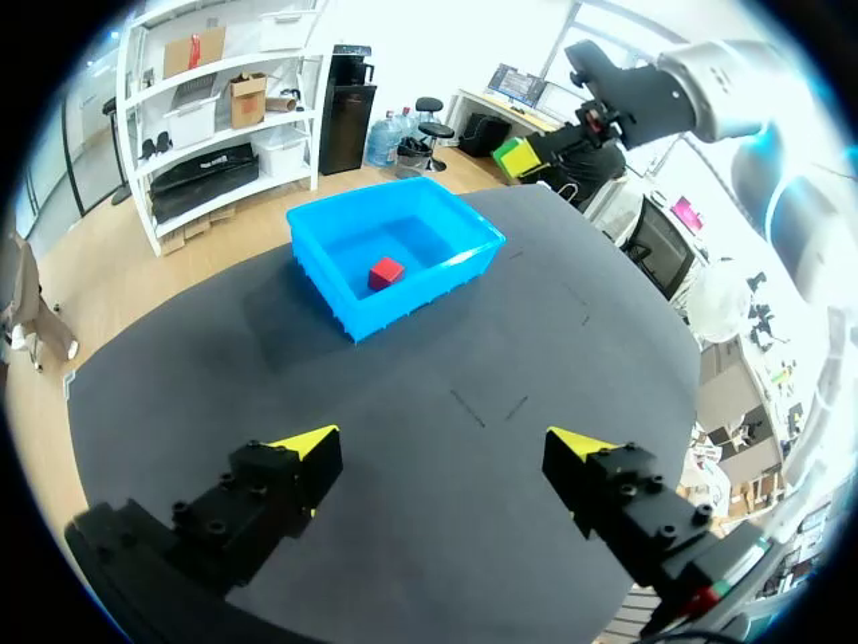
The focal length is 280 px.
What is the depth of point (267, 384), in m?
0.233
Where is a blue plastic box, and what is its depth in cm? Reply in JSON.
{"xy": [402, 306], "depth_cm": 29.8}
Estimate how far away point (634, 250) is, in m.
1.286
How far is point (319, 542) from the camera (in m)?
0.167
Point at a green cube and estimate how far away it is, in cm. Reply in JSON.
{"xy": [502, 153], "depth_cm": 21.8}
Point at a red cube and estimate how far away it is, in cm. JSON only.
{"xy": [386, 271], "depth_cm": 31.1}
